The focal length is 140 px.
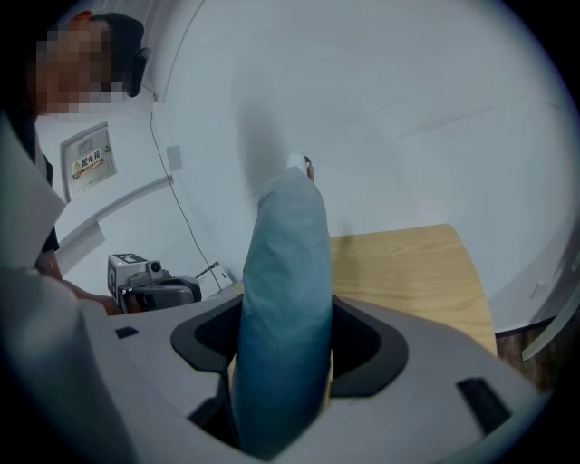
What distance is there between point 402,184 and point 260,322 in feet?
1.254

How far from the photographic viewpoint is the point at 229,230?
843 millimetres

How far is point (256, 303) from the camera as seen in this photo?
0.083 m

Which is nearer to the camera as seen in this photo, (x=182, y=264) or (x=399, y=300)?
(x=399, y=300)

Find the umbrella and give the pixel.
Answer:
(285, 291)

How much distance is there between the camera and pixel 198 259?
0.935m

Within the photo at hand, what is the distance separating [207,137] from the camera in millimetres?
532

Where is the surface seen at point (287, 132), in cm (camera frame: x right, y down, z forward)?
(-0.9, -28.5, 35.6)

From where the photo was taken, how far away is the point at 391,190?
0.290 metres

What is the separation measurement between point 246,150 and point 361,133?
40.0 centimetres

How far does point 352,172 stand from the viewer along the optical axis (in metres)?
0.325

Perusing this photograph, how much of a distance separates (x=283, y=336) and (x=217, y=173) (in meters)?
0.752

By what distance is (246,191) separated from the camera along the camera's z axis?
1.895 feet

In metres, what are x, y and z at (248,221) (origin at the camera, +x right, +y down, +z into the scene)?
(-0.214, -0.038, 0.680)

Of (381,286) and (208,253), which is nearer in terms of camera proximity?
(381,286)

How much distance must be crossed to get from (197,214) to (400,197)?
1201 millimetres

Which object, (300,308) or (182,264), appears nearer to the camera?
(300,308)

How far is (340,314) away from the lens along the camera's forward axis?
8.1 centimetres
